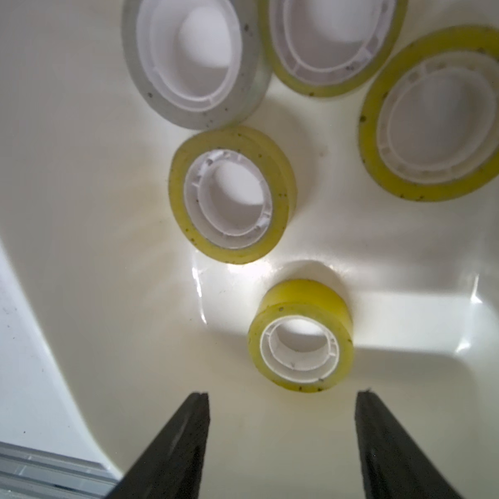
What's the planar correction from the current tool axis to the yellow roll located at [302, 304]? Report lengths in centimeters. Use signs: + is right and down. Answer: (+0.9, -1.6)
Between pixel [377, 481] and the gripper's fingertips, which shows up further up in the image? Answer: the gripper's fingertips
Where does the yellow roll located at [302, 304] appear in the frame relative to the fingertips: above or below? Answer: above
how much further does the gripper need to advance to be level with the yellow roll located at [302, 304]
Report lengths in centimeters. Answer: 3.2
